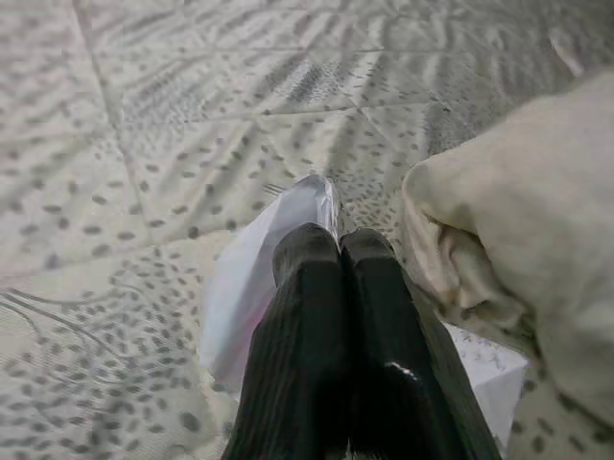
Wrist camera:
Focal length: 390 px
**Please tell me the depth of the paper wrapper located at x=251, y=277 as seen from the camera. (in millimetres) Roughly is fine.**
113

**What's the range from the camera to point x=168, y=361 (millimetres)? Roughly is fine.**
172

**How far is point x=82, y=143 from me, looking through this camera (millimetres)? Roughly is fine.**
250

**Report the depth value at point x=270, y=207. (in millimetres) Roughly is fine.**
124

